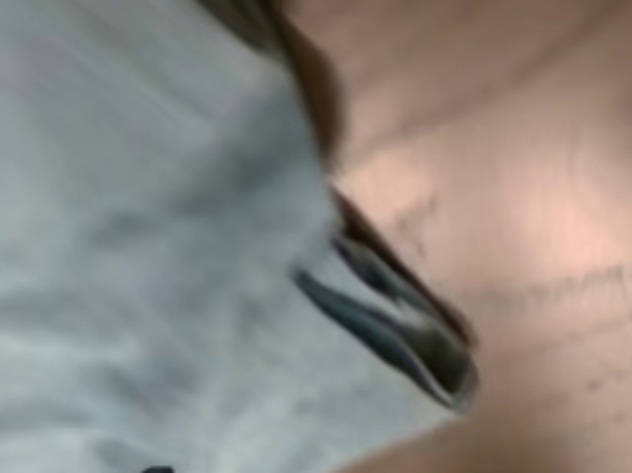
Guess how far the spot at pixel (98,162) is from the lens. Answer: 175 mm
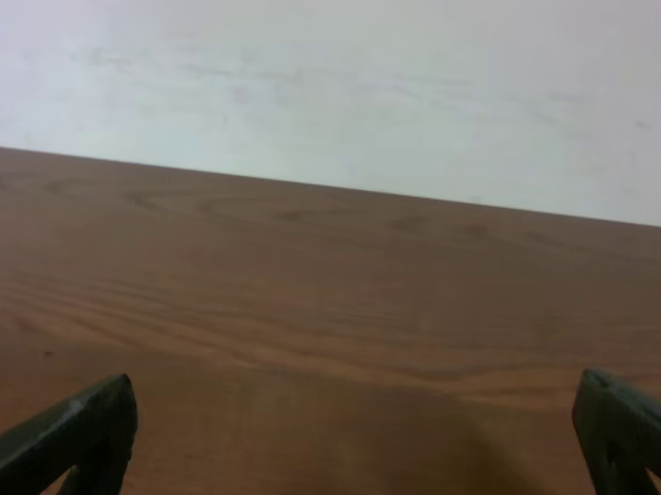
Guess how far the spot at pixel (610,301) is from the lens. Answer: 419 mm
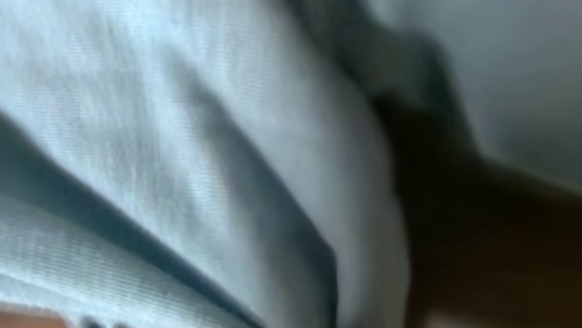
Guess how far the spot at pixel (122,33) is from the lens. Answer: 107 mm
